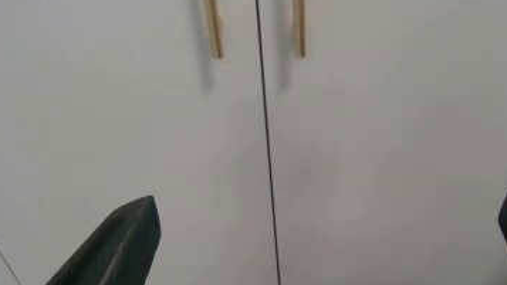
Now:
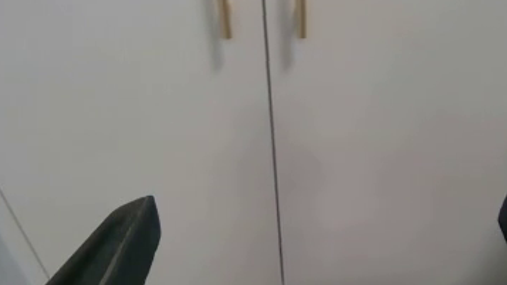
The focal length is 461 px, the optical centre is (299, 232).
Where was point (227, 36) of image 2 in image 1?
[218, 52]
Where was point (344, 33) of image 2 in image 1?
[347, 48]
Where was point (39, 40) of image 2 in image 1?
[12, 57]
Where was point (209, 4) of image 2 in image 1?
[198, 18]
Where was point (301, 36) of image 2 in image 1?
[300, 52]
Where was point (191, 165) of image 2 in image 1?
[181, 188]
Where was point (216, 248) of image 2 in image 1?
[210, 273]
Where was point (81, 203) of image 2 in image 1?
[64, 228]
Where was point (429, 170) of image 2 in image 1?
[438, 193]
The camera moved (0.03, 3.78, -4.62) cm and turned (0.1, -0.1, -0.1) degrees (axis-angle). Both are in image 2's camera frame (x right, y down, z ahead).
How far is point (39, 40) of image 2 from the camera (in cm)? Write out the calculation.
Match in image 1: (12, 57)
Lens distortion: too large to triangulate
Depth by eye ~ 51.7 cm
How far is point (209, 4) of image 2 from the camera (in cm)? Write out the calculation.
Match in image 1: (198, 18)
Lens distortion: small
Without the rotation = (198, 18) rotated by (-0.1, 0.1, 0.1) degrees = (199, 19)
Disparity in y = 19 - 4 = 15 px
Pixels from centre = 19 - 232 = -213 px
Depth = (focal length * move down - pixels from centre * move ahead) / disparity = (461 * 3.78 - (-213) * (-4.62)) / 15 = (1742.58 - 984.06) / 15 = 758.52 / 15 = 50.6 cm
